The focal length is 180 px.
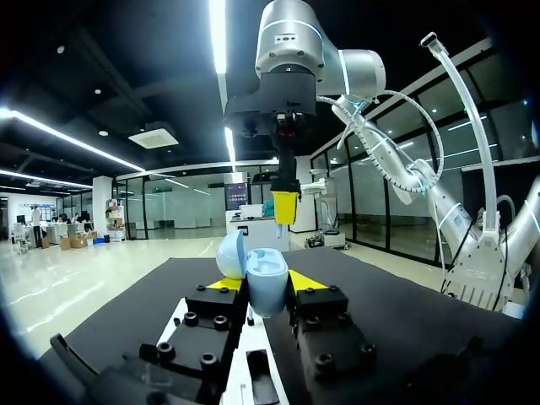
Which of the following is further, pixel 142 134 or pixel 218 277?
pixel 142 134

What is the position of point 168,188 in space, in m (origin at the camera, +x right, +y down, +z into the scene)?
(-3.196, -0.519, 4.774)

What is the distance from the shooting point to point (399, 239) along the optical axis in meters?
2.21

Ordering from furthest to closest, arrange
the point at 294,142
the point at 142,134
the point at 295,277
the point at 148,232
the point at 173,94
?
1. the point at 148,232
2. the point at 142,134
3. the point at 173,94
4. the point at 294,142
5. the point at 295,277

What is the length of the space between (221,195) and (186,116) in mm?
2545

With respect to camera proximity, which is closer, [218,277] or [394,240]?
[218,277]

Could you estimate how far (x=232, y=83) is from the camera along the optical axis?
85.08 inches

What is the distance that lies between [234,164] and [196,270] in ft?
15.37

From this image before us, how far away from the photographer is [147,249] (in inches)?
131.32

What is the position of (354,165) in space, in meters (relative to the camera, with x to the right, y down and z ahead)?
(1.718, -0.830, 3.373)

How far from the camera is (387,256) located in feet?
7.23

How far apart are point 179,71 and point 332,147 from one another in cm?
370.7

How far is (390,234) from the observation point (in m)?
2.38

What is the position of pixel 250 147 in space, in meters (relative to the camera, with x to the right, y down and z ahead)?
(-0.591, -1.538, 4.499)

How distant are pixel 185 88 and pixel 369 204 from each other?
3.71 metres

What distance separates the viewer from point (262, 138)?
4.16 meters

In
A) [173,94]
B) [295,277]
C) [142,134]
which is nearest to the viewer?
[295,277]

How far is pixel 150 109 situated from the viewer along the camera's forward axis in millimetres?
2255

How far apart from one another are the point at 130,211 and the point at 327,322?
21.778ft

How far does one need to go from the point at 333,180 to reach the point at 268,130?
3140 millimetres

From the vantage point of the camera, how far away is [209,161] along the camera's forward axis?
5.08 meters

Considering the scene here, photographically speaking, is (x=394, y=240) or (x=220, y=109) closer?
(x=394, y=240)

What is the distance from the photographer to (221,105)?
2649 mm
